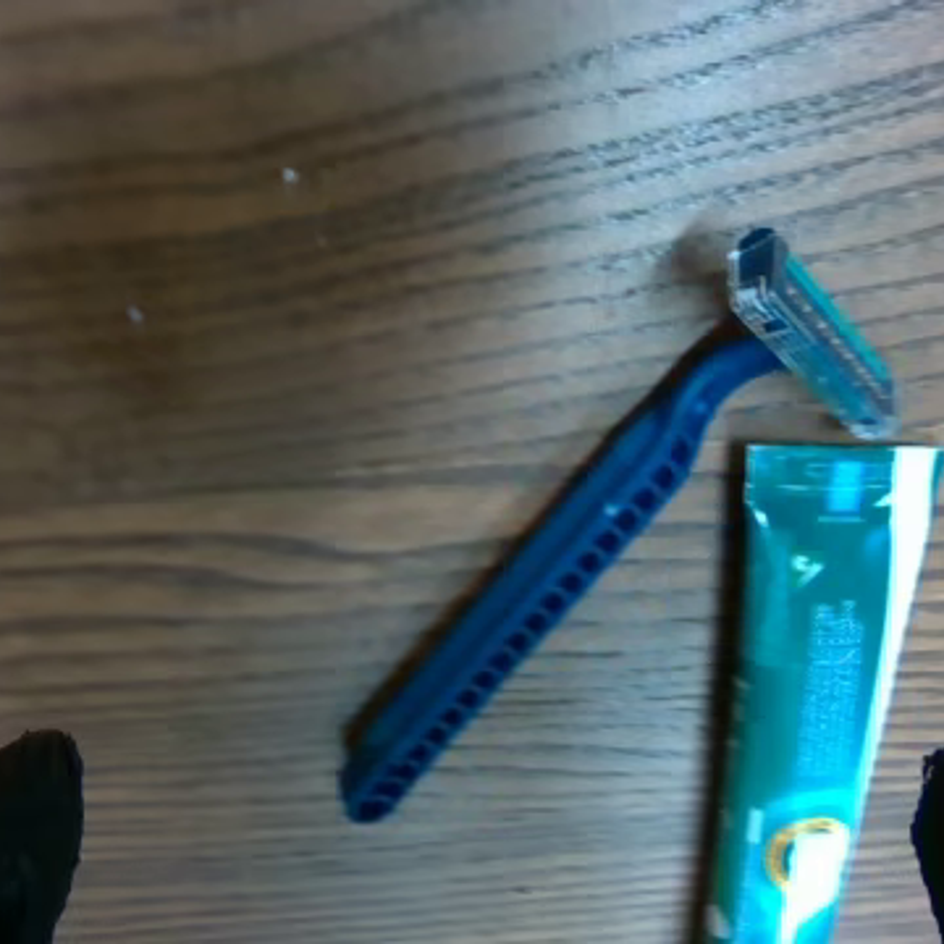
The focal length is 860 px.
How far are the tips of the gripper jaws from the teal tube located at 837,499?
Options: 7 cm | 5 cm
7 cm
